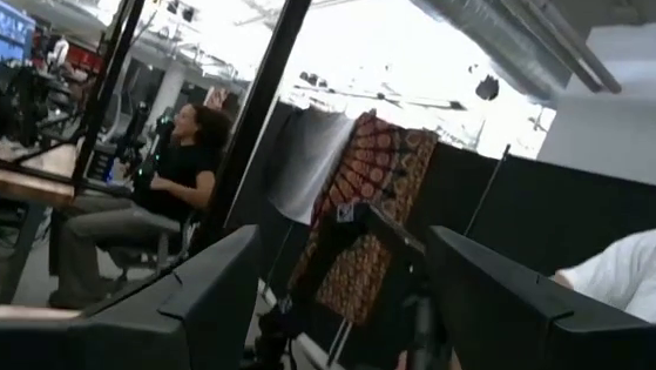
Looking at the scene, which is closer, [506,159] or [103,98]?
[103,98]

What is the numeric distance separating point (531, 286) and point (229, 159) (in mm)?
656

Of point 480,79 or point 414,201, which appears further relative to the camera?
point 480,79

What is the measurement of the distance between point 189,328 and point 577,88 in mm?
3811

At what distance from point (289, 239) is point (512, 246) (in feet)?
6.307

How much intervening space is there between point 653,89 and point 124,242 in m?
3.705

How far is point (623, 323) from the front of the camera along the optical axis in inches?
2.40

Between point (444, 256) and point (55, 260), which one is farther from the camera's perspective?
point (55, 260)

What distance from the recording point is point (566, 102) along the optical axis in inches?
125.41

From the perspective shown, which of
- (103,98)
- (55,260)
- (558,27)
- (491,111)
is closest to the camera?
(103,98)

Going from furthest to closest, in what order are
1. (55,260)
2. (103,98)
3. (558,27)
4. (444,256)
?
(558,27) → (55,260) → (103,98) → (444,256)

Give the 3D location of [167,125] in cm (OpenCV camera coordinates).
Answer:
(-91.5, -34.1, 211.8)

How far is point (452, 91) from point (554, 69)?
2.744ft

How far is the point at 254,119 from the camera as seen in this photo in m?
0.692

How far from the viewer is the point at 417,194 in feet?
8.942

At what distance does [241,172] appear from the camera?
706mm

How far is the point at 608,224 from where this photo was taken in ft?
6.000

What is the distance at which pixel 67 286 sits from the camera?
201.2 centimetres

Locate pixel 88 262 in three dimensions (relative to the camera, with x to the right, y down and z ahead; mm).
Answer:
(-1329, 430, 2051)

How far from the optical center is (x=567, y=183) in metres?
2.015

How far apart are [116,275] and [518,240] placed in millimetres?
2319

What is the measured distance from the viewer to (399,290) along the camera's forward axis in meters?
2.678

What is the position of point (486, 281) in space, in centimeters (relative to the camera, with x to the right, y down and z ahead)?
(3.2, 1.9, 7.7)
